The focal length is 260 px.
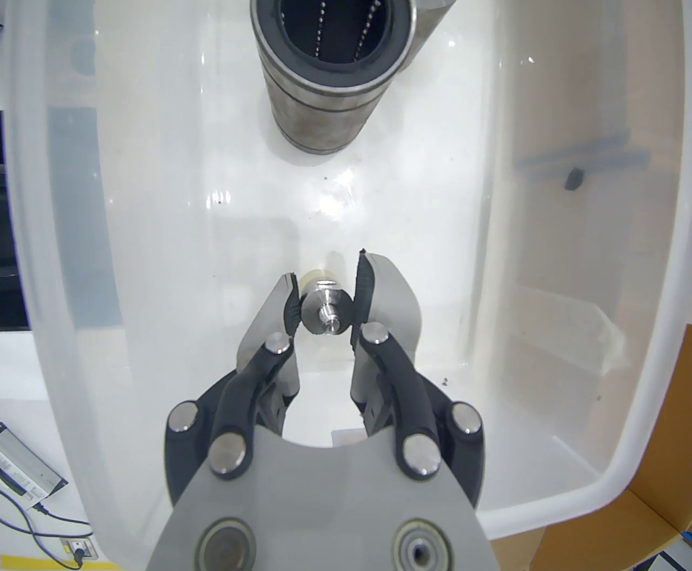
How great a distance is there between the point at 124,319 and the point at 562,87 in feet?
0.85

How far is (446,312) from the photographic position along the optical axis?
17.4cm

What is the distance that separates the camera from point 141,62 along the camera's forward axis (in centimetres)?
12.5

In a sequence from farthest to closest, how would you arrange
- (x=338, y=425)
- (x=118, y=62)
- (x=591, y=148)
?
1. (x=338, y=425)
2. (x=118, y=62)
3. (x=591, y=148)

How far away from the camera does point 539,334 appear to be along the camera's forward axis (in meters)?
0.13

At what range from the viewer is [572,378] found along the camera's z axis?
0.368 feet

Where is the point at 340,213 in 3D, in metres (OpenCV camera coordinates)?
(0.002, -0.037, 0.153)

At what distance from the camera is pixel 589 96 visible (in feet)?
0.32

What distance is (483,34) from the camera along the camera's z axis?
0.14 meters

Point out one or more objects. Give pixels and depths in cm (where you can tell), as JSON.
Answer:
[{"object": "steel linear bearing", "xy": [329, 70], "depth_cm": 7.7}, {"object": "clear plastic bin", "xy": [545, 345]}]

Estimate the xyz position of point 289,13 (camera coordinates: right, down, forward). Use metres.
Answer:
(-0.017, -0.092, 0.085)

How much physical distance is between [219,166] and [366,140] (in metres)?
0.08

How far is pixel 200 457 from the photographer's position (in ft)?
0.20

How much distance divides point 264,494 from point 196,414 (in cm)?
3.1

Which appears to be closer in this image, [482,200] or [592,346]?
[592,346]

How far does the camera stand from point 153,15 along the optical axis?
12.1 cm

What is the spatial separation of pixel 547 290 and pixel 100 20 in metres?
0.27

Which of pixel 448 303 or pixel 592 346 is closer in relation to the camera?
pixel 592 346
